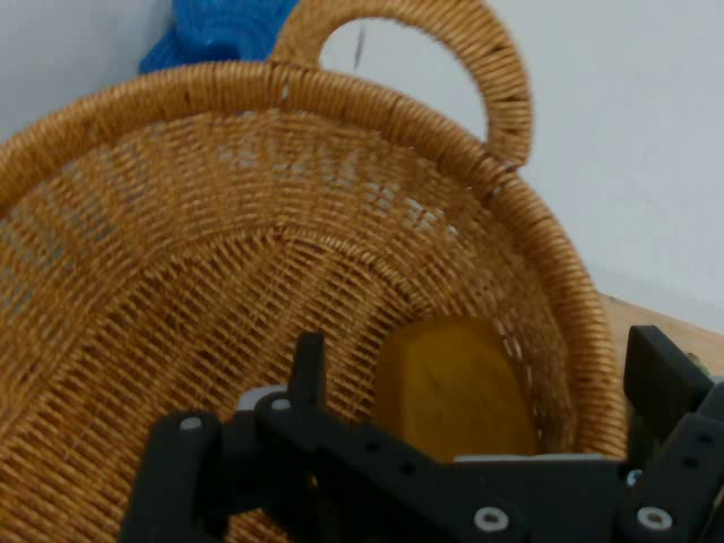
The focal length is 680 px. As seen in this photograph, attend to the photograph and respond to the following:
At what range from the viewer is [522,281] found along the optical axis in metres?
0.276

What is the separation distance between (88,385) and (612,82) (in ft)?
1.016

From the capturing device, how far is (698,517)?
3.70 inches

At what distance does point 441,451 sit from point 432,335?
0.047 m

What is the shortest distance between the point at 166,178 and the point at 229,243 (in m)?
0.042

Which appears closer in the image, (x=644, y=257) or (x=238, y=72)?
(x=238, y=72)

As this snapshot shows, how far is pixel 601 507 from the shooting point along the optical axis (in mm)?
105

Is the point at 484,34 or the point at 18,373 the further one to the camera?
the point at 18,373

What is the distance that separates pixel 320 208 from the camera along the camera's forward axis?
13.05 inches

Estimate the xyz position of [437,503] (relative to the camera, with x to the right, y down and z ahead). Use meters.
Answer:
(0.011, 0.034, 0.099)

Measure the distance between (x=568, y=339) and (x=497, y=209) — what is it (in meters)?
0.058

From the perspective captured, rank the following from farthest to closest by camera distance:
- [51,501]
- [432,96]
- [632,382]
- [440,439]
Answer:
1. [432,96]
2. [51,501]
3. [440,439]
4. [632,382]

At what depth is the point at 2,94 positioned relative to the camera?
0.373m

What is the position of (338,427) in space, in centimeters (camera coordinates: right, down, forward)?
(-0.4, 2.9, 12.5)

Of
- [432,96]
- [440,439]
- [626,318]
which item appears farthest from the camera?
[432,96]

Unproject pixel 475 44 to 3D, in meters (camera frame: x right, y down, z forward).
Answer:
(0.039, -0.079, 0.241)

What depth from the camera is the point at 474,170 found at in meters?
0.271

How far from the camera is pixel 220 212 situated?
13.05 inches

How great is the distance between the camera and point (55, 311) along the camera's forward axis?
1.018 ft

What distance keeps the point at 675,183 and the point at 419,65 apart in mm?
151

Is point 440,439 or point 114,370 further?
point 114,370

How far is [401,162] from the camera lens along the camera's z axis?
301 mm

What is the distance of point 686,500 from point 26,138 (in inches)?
10.54
